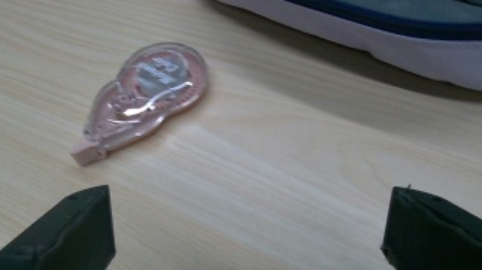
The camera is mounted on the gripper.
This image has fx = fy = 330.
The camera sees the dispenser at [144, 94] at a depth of 18.5 cm.
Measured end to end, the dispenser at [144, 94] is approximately 8.2 cm.
